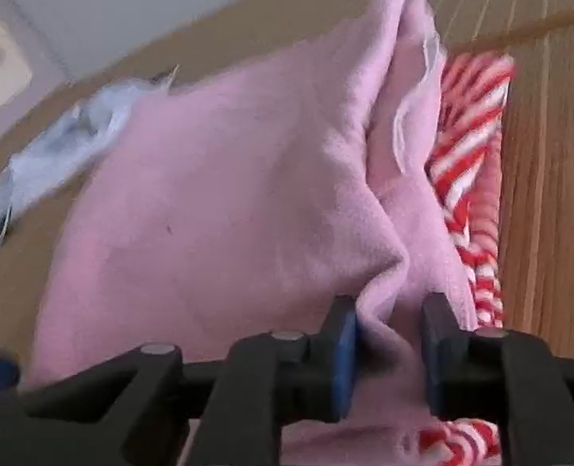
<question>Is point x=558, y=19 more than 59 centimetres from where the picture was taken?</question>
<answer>Nope</answer>
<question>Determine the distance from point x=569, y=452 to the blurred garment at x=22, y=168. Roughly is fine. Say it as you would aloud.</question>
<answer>Eighty-two centimetres</answer>
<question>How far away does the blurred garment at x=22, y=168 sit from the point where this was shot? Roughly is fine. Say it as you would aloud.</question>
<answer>Seventy-seven centimetres</answer>
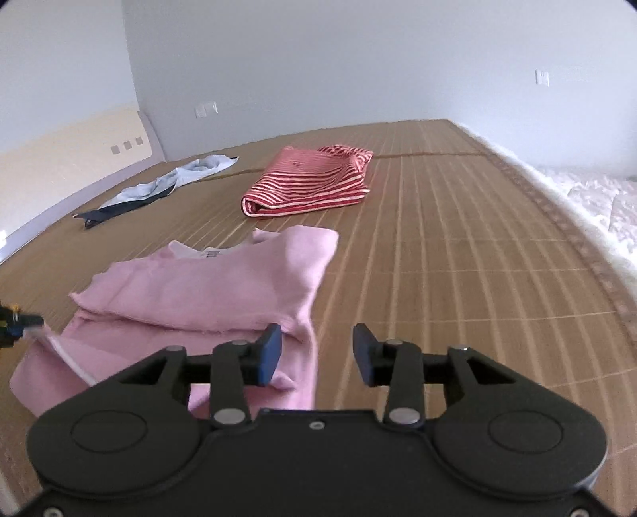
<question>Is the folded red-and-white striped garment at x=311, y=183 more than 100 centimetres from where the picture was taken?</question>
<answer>Nope</answer>
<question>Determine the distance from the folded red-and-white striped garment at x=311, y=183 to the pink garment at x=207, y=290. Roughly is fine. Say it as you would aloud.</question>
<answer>Twenty-seven centimetres</answer>
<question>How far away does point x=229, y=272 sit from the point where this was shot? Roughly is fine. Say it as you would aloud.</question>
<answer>Thirty-one centimetres</answer>
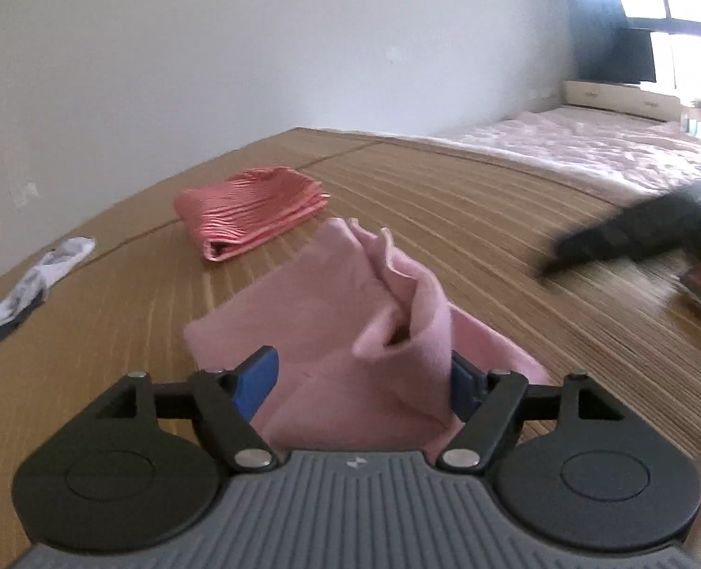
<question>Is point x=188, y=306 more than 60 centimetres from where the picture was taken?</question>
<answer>Nope</answer>
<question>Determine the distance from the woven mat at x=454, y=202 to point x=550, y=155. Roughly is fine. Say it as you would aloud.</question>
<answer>One hundred fifty-two centimetres</answer>
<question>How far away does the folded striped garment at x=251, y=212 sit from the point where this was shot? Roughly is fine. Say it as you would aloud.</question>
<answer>Fifty-three centimetres</answer>
